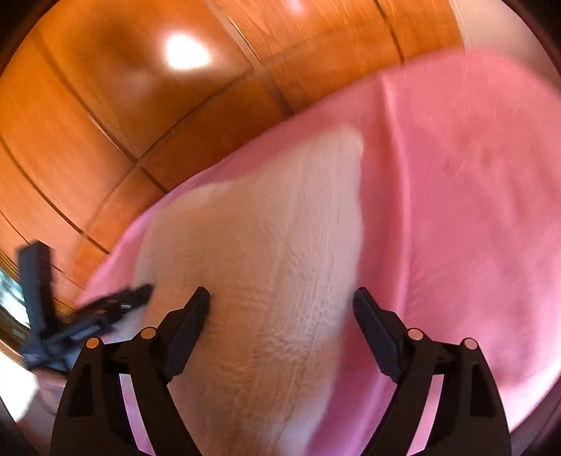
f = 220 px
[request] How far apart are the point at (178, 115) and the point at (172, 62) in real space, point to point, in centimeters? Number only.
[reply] 14.0
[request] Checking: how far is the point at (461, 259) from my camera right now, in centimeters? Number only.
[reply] 10.8
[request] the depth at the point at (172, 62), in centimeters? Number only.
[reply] 33.3
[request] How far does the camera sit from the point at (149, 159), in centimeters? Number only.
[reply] 48.1
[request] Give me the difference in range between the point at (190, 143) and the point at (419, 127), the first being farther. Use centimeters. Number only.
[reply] 29.5
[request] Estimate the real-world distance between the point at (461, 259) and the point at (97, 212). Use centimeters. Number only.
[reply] 84.2
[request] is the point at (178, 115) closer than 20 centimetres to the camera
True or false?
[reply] false
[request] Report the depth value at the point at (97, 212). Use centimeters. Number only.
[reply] 52.3
